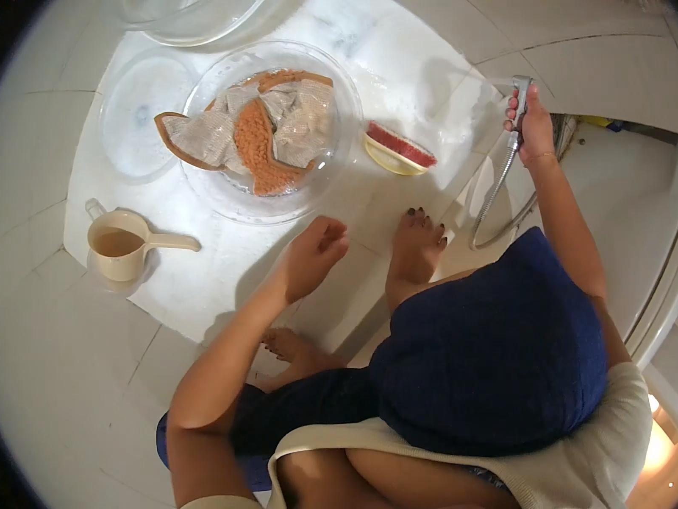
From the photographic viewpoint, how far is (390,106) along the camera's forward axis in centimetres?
42.6

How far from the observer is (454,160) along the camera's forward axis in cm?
46.7

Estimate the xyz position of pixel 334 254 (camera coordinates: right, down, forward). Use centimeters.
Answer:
(-0.5, 0.0, 30.1)

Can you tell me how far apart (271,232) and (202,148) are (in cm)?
22.0

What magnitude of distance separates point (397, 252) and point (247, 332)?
12.16 inches

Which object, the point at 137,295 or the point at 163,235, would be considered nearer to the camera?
the point at 163,235

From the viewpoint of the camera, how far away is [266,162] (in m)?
0.370

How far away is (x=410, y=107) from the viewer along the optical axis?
426 millimetres

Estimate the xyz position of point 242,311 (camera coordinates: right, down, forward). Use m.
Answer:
(-0.104, 0.060, 0.260)

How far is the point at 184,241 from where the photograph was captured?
0.477m

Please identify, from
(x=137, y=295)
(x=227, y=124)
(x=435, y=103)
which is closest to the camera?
(x=227, y=124)

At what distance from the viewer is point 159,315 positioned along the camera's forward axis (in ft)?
1.893

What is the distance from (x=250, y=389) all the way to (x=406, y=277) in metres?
0.339

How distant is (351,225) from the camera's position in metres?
0.503

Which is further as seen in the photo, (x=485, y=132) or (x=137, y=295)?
(x=137, y=295)

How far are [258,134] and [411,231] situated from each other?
311mm

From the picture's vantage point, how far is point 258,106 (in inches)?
13.62

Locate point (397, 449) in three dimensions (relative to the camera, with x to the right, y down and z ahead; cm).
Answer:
(3.8, 13.9, 14.4)

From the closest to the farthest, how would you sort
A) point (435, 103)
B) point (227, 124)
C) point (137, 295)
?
1. point (227, 124)
2. point (435, 103)
3. point (137, 295)

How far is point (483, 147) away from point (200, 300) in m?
0.729

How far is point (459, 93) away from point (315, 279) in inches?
18.13

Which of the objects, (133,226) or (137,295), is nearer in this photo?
(133,226)

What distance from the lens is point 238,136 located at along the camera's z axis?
365mm
